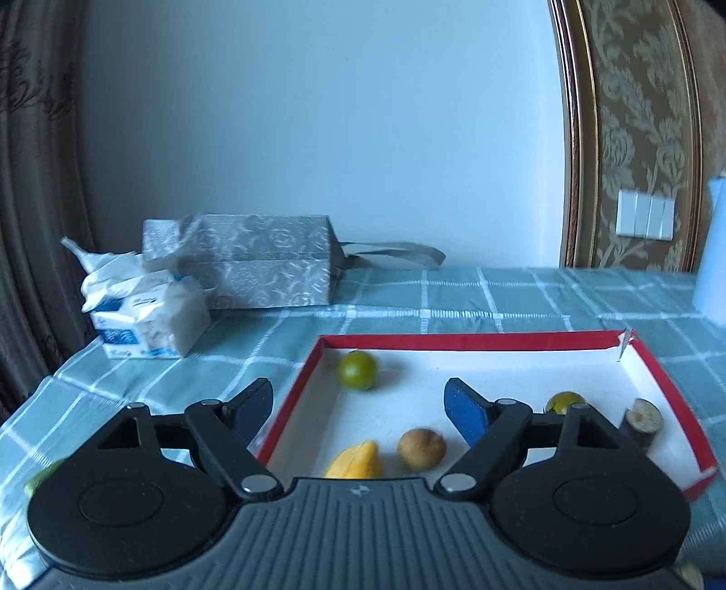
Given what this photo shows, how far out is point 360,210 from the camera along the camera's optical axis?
0.70 m

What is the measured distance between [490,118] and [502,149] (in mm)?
68

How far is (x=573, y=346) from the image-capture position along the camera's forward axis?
0.28m

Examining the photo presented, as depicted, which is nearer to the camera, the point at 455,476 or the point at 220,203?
the point at 455,476

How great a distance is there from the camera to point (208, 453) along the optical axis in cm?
6.8

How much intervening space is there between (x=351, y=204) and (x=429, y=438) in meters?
0.58

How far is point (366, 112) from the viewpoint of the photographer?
0.61m

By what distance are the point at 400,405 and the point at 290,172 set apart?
0.58 meters

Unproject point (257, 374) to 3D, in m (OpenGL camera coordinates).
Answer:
(-0.101, -0.071, -0.322)

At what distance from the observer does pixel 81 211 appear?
0.74 m

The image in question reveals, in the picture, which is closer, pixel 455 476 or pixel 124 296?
pixel 455 476

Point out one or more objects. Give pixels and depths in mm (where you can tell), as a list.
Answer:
- brown longan (421, 448): 201 mm
- grey patterned bag (254, 263): 441 mm
- green tomato (565, 402)
- tissue pack (145, 318): 326 mm
- small green fruit (357, 370): 278 mm
- red-rimmed white tray (454, 341): 304 mm

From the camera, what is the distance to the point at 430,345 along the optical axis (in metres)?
0.31

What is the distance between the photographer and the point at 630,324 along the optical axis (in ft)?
1.11

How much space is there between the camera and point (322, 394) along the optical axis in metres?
0.29

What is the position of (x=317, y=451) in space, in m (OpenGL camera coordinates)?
(-0.031, -0.109, -0.231)

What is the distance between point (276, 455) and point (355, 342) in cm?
13.9

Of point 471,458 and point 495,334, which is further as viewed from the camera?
point 495,334
